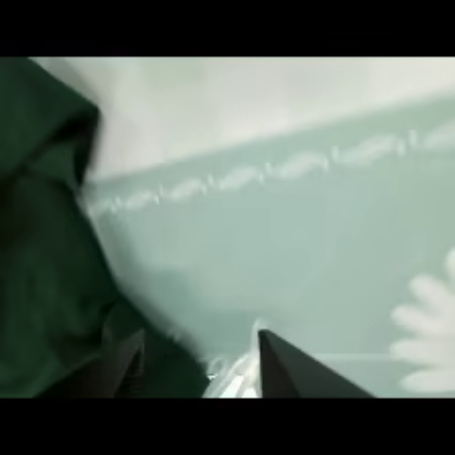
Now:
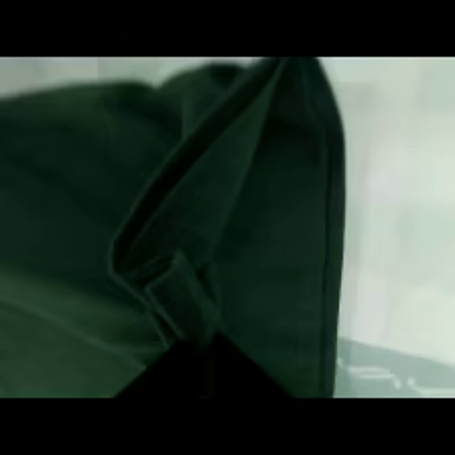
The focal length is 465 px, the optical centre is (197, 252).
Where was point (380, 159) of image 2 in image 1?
out of view
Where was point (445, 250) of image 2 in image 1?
out of view
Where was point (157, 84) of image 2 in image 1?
out of view
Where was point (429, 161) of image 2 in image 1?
out of view
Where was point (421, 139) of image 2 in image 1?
out of view
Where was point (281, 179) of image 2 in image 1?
out of view
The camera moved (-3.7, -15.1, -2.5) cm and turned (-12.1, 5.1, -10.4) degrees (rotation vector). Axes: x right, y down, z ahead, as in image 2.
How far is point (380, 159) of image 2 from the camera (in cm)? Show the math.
Same point in image 1: out of view, so can't triangulate
Depth by eye ≈ 21.0 cm
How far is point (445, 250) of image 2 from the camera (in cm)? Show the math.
Same point in image 1: out of view, so can't triangulate
Depth by eye ≈ 21.3 cm
